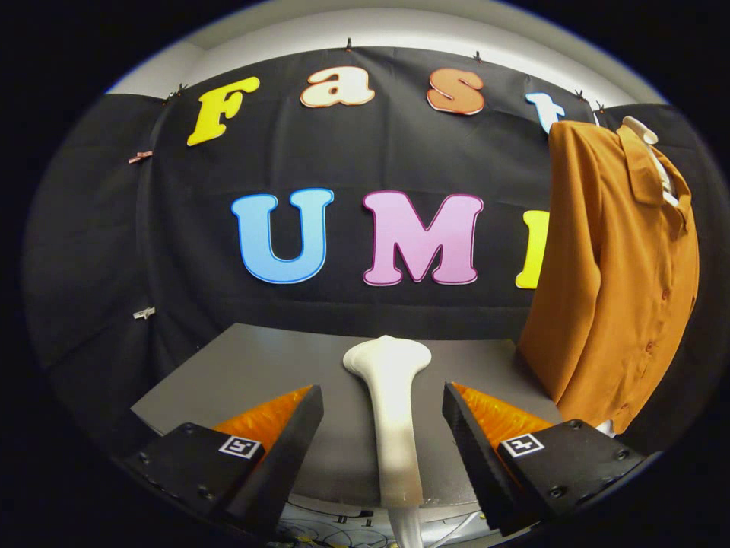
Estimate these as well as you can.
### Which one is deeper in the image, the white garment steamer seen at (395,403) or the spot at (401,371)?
the spot at (401,371)

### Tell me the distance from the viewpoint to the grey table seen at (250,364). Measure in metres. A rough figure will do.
0.33 m

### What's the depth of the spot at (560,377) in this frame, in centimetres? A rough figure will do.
20 cm

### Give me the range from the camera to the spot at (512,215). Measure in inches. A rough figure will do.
28 in

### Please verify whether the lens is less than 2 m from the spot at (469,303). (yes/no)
yes

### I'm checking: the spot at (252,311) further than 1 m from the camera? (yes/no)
no

